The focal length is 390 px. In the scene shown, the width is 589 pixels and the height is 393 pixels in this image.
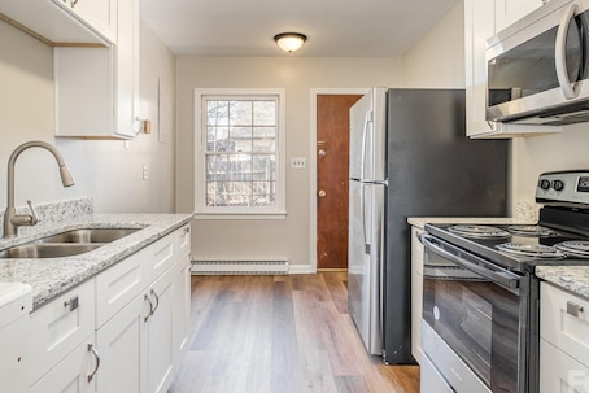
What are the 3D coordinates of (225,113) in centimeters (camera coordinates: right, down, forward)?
(-81, -98, 442)

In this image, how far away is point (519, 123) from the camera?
1798mm

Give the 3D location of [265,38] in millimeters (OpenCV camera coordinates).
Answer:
(-284, -1539, 3622)

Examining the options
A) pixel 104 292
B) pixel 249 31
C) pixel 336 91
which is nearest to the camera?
pixel 104 292

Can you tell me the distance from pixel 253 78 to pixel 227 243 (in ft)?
6.25

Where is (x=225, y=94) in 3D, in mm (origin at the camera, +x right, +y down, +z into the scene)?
(-794, -1179, 4308)

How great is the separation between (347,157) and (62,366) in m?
3.78

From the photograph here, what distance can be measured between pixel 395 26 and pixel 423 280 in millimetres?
2378

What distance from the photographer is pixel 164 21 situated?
3.20 m

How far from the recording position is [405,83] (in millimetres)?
4215

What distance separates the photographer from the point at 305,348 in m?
2.65

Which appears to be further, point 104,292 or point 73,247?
point 73,247

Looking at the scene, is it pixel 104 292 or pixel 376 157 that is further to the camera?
pixel 376 157

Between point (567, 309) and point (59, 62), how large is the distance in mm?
2379

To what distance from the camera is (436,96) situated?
230 cm

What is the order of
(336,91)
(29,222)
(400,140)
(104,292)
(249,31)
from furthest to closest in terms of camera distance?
(336,91), (249,31), (400,140), (29,222), (104,292)

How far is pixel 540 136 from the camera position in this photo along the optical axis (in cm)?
211

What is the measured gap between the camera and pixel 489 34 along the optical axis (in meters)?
1.85

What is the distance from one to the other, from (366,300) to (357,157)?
0.99m

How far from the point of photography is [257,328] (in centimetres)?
294

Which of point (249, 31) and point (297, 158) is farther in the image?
point (297, 158)

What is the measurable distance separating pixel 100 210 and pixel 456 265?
216 cm

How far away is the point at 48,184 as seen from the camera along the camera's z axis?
1.97 meters
